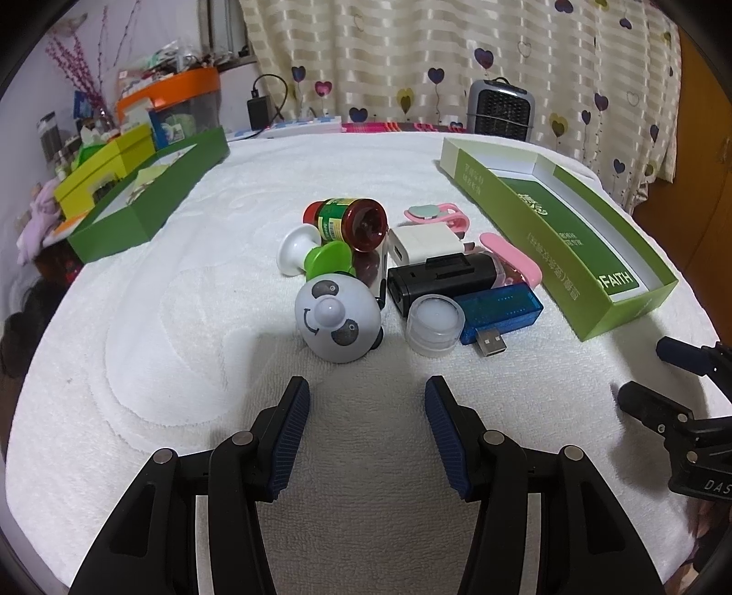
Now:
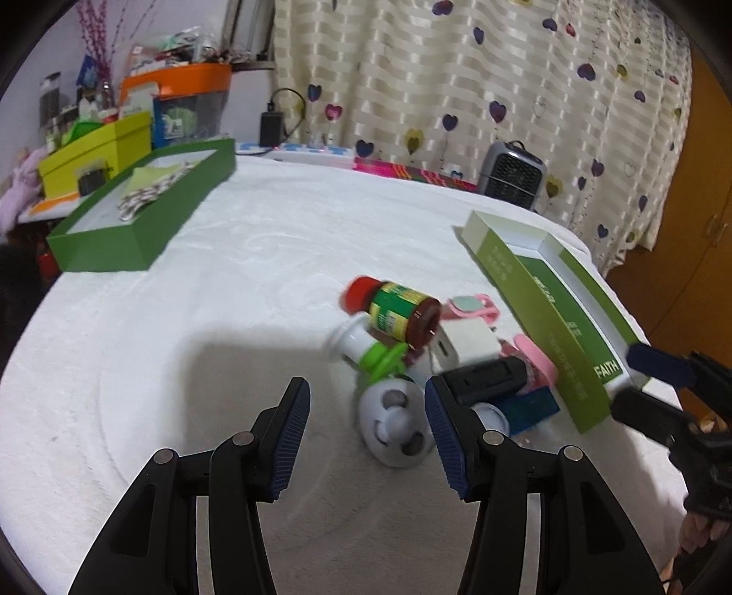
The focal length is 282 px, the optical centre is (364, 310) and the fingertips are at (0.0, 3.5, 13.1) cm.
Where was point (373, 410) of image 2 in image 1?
[303, 300]
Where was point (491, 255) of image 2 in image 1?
[465, 174]
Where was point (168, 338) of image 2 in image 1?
[159, 283]
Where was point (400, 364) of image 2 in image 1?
[350, 267]
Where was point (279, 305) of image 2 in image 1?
[252, 242]
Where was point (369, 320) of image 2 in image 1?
[317, 232]
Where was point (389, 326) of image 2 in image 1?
[331, 232]
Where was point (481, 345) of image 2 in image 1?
[437, 244]
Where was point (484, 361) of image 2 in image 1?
[438, 256]
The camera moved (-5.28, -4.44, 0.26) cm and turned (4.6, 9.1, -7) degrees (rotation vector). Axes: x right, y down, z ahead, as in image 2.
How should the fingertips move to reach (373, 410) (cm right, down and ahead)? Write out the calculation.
Match in image 1: (303, 300)
Lens distortion: small
With the camera's turn undone = (303, 300) rotated by (-4.6, -9.1, 7) degrees = (255, 312)
Parallax in x = 255 - 373 = -118 px
Pixels from centre = 255 - 364 = -109 px
Depth = (focal length × move right - pixels from centre × move ahead) / parallax = (282 × (-5.28) - (-109) × 0.26) / (-118) = (-1488.96 - (-28.34)) / (-118) = -1460.62 / (-118) = 12.4 cm
Right of the camera ≈ 0.4 cm
Down from the camera ≈ 4.6 cm
Offset = (right, down, depth) - fingertips = (0.4, 4.6, 12.4) - (0.0, 3.5, 13.1) = (0.4, 1.1, -0.7) cm
Between the fingers? yes
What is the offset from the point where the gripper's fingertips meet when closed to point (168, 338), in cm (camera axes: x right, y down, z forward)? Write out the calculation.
Match in image 1: (159, 283)
Lens distortion: too large to triangulate
Depth by eye ≈ 14.1 cm
Right of the camera ≈ -12.0 cm
Down from the camera ≈ 1.7 cm
Offset = (right, down, depth) - fingertips = (-12.0, 1.7, 14.1) - (0.0, 3.5, 13.1) = (-12.0, -1.8, 1.0) cm
Between the fingers? no
